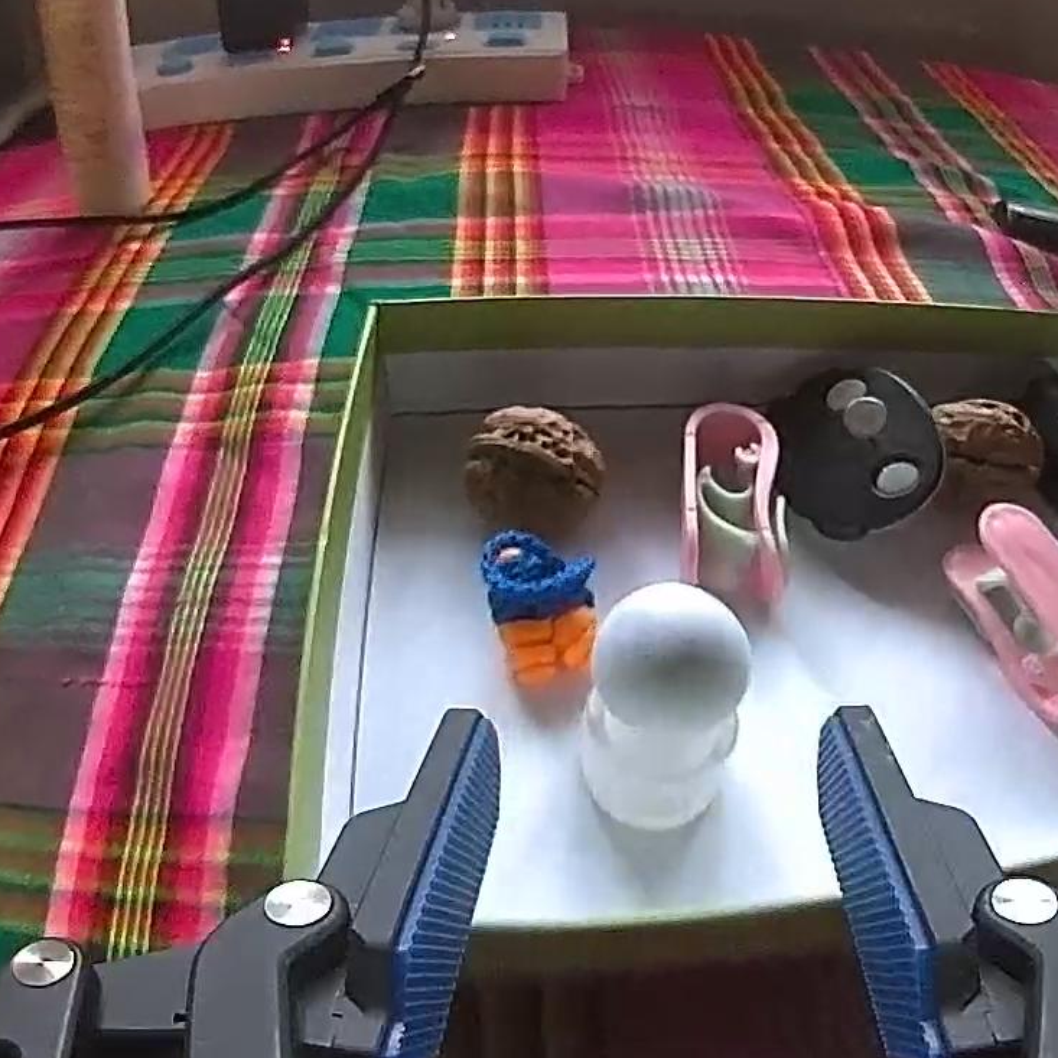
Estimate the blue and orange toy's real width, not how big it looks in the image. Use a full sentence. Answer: The width of the blue and orange toy is 2.0 cm.
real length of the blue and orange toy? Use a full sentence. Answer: In real life, the blue and orange toy is about 2.9 cm long.
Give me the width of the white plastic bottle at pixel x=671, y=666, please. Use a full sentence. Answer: Measured across, the white plastic bottle at pixel x=671, y=666 comes to 2.5 cm.
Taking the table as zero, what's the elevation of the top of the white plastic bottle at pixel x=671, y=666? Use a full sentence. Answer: The top of the white plastic bottle at pixel x=671, y=666 is 4.2 cm above the table.
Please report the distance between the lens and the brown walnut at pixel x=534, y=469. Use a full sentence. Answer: Relative to the camera, the brown walnut at pixel x=534, y=469 sits at a depth of 18.6 cm.
